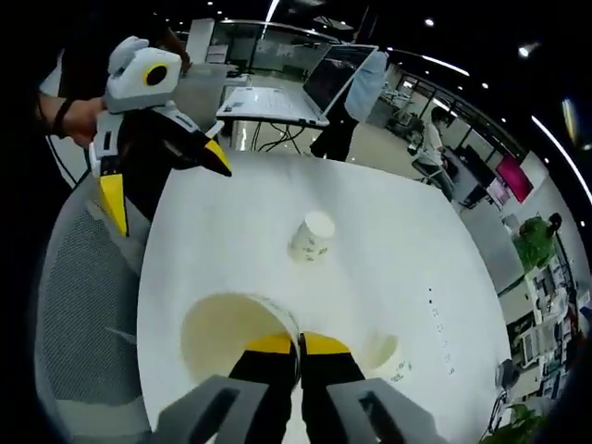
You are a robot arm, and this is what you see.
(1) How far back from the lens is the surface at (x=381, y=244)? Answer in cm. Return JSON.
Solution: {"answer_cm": 44.2}
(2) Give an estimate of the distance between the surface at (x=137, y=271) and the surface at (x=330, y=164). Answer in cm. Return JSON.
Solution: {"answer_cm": 59.9}
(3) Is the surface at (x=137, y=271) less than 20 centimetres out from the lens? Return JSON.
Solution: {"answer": false}
